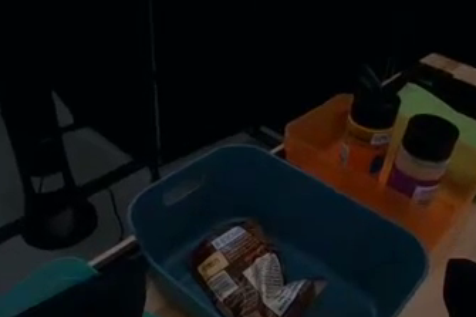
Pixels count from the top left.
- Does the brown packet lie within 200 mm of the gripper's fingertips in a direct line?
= Nope
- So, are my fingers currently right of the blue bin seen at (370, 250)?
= Nope
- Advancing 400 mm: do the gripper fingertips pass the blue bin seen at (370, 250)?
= Yep
